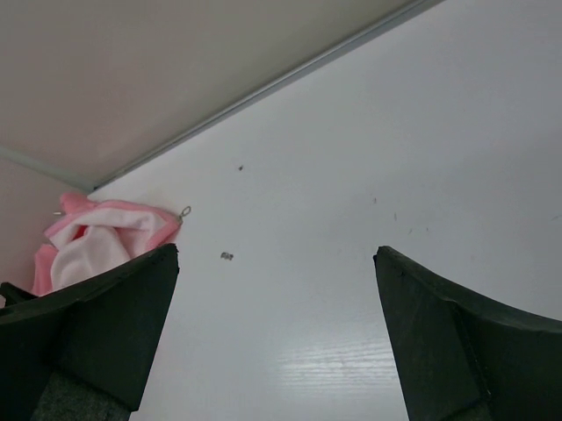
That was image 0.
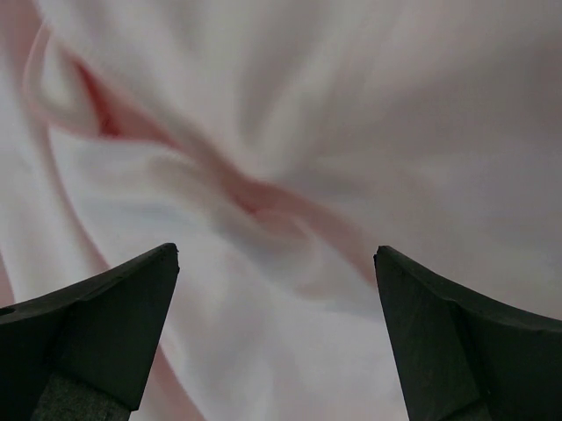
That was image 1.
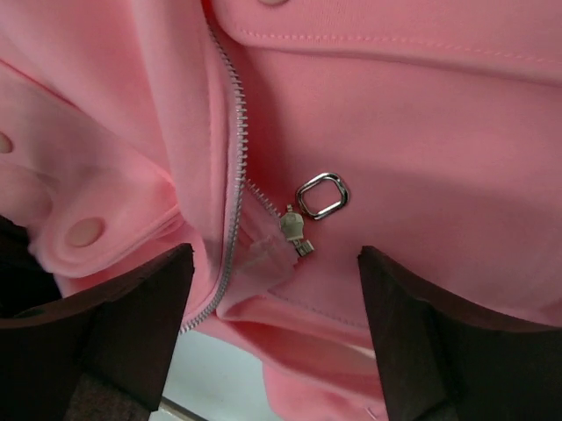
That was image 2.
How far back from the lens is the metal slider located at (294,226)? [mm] 150mm.
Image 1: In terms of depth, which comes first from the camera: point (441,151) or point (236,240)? Point (441,151).
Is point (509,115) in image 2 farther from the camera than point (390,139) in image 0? No.
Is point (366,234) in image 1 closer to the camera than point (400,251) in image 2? No.
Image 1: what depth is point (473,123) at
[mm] 186mm.
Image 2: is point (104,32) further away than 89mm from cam Yes.
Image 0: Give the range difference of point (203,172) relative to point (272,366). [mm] 258mm.
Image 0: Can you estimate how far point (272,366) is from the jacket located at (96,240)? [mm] 462mm.
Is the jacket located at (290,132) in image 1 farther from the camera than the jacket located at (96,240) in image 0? No.
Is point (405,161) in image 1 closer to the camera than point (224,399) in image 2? Yes.
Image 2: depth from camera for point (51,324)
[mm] 63mm.
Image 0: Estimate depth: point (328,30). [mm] 616mm.
